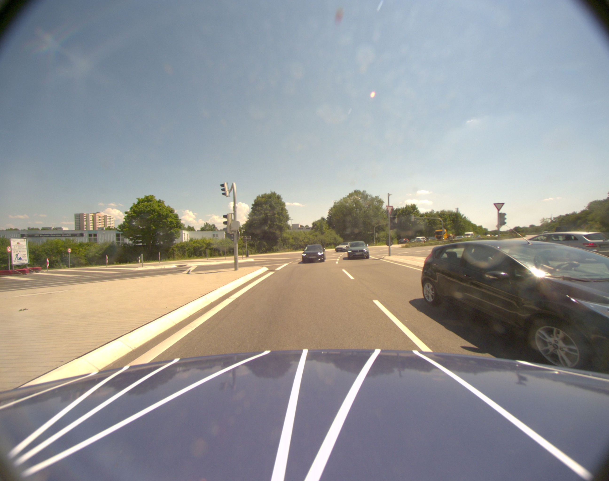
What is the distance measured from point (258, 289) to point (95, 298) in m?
5.50

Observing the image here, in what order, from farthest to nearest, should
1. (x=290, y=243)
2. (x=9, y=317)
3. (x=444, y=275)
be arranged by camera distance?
1. (x=290, y=243)
2. (x=9, y=317)
3. (x=444, y=275)

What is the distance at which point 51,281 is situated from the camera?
16250 millimetres

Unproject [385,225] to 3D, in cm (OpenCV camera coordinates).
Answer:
(2523, -545, 6764)

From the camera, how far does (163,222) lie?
36027 mm

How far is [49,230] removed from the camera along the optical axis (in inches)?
2189

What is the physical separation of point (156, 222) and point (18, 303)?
31.7m

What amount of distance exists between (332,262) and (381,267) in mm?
5025

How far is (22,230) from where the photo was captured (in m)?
53.9

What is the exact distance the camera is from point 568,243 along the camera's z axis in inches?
457

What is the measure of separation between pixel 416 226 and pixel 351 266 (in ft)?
207

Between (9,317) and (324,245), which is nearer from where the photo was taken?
(9,317)

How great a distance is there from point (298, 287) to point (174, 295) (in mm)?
4060

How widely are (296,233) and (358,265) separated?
3507 cm

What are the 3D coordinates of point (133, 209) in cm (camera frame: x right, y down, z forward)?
(-2919, -562, 3625)

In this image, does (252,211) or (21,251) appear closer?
(21,251)

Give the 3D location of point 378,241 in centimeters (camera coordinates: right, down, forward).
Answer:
(2110, -41, 6194)

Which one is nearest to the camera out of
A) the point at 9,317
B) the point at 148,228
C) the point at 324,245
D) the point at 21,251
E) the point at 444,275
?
the point at 444,275

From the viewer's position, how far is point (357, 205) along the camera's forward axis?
57.1 m

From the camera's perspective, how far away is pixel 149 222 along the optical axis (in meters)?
40.8

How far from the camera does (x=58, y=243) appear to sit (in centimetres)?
3326

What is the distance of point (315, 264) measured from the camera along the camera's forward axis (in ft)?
54.2

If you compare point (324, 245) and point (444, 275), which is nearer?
point (444, 275)
